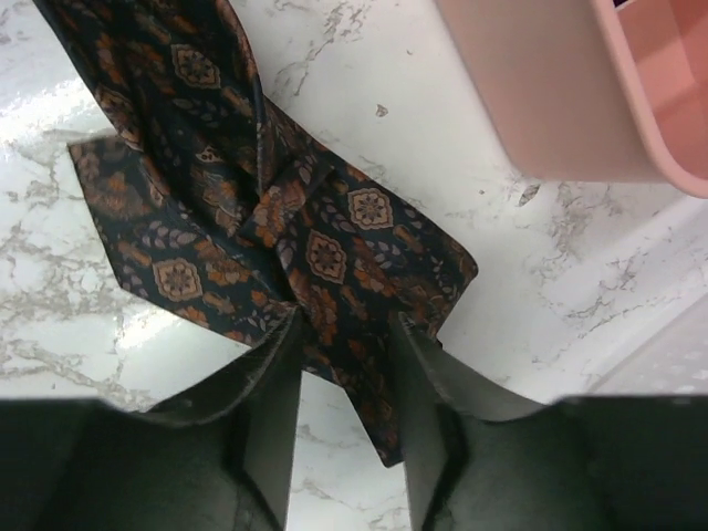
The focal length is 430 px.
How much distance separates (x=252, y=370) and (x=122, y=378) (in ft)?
0.36

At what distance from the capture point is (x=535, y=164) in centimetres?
18.0

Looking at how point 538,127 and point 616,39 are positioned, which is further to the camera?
point 538,127

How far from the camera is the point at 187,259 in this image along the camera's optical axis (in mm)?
164

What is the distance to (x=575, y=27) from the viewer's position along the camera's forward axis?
4.74 inches

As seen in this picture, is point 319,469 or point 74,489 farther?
point 319,469

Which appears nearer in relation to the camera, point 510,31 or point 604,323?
point 510,31

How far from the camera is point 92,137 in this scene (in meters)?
0.16

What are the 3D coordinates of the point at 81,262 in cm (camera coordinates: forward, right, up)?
(16.6, -10.5, 0.1)

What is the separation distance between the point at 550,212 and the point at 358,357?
0.12 m

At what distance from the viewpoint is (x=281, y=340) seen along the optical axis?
0.12 m

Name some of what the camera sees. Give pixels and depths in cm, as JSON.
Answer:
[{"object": "folded fabric", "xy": [322, 254], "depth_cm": 16.8}]

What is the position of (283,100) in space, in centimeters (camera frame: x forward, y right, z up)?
(17.4, -2.8, 6.7)

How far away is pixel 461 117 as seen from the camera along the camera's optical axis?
0.629 feet

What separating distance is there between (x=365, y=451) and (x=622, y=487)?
7.36 inches

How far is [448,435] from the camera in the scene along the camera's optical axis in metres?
0.06

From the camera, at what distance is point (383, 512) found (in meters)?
0.21

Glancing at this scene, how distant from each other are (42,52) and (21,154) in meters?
0.04
